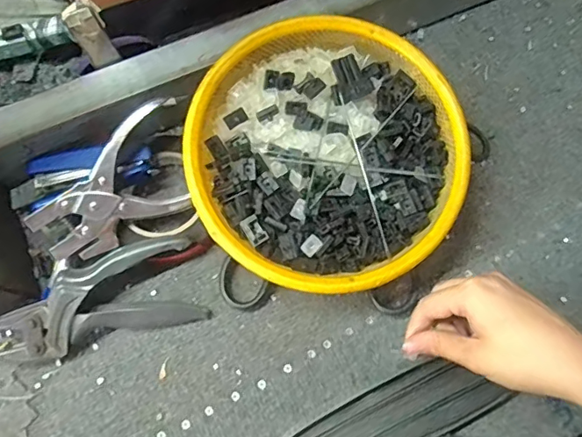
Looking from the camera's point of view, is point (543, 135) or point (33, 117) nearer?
point (33, 117)

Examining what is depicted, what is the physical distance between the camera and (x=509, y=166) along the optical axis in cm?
50.9

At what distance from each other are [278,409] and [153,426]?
10.7cm

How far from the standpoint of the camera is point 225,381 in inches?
18.57

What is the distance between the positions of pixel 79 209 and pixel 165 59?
0.153 meters

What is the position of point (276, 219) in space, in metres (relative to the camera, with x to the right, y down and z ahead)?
(-0.012, 0.000, 0.438)

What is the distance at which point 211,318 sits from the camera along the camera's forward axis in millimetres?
486

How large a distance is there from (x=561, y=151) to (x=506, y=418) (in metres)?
0.267

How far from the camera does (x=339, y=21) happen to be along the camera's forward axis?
0.439 meters

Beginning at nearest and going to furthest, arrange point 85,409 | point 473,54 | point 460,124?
point 460,124 → point 85,409 → point 473,54

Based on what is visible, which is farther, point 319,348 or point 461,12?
point 461,12

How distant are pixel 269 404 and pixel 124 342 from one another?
14.2cm

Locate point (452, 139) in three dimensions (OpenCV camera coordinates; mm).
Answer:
(142, -70, 438)

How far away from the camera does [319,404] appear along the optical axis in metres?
0.459

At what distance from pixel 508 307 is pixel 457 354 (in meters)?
0.050

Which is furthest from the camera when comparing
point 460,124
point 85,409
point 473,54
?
point 473,54

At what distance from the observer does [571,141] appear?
51.5 centimetres

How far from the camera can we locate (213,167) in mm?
447

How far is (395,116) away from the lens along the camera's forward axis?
0.458 metres

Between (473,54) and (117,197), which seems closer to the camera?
(117,197)

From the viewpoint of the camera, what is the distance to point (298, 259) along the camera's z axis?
0.436 m

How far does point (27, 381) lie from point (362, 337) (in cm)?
29.5

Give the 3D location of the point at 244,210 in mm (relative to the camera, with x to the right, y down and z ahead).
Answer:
(-38, -8, 439)
